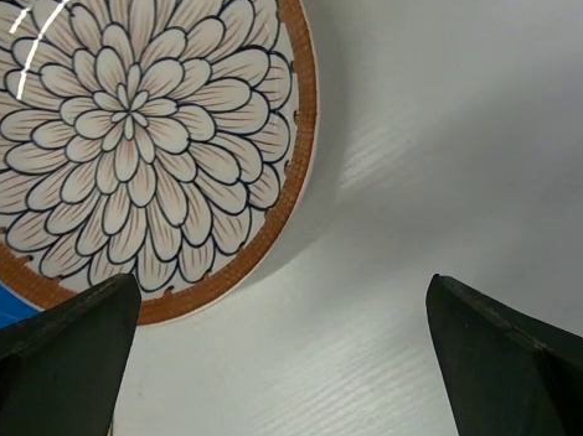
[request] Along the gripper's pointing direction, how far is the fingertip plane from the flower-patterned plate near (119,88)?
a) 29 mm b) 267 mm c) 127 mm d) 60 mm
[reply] c
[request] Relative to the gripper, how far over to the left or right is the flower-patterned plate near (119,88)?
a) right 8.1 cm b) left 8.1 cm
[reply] b
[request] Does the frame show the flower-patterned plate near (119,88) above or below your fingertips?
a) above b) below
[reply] a
